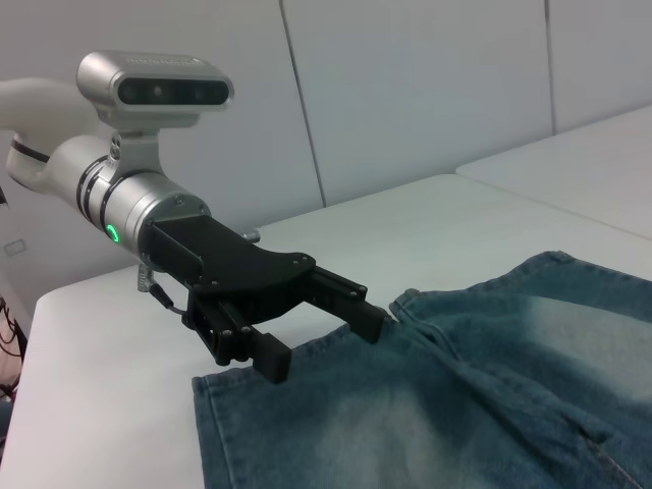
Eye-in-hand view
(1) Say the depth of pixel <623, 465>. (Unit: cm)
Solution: around 32.3 centimeters
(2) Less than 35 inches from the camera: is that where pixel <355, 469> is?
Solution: yes
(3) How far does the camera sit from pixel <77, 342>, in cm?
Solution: around 64.2 centimeters
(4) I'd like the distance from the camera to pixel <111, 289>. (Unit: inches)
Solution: around 30.0 inches
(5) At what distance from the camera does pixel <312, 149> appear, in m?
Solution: around 0.887 meters
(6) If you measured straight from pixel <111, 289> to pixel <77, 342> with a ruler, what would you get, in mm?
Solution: around 130 millimeters
